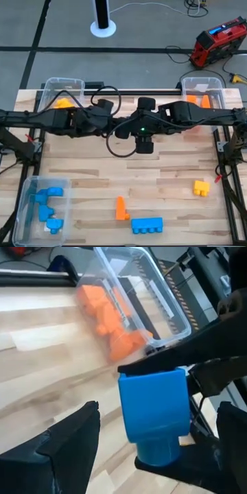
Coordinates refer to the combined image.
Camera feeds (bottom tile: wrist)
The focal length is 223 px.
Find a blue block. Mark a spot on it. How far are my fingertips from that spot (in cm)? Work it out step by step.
Where the fingertips would meet: at (159, 411), depth ≈ 11.0 cm
Blue block: at (153, 413), depth ≈ 10.2 cm
Forward = object depth − fingertip depth = 10.2 − 11.0 = -0.8 cm
Right of the fingertips ≈ -0.4 cm
Down from the fingertips ≈ 0.0 cm
Total distance = √(forward² + right² + down²) = √((-0.8)² + (-0.4)² + 0.0²) = 0.9 cm
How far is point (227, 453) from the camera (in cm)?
9.4
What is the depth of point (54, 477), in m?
0.060
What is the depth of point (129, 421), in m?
0.102
